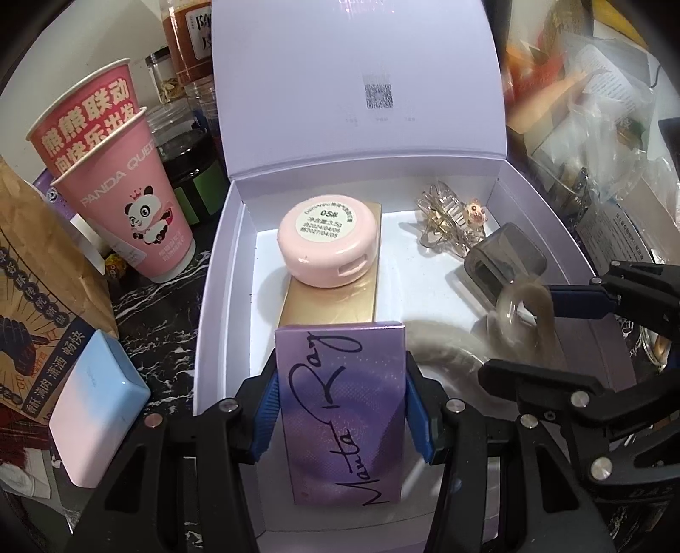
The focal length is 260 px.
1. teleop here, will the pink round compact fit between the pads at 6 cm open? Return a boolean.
true
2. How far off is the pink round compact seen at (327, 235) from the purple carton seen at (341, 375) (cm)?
about 6.2 cm
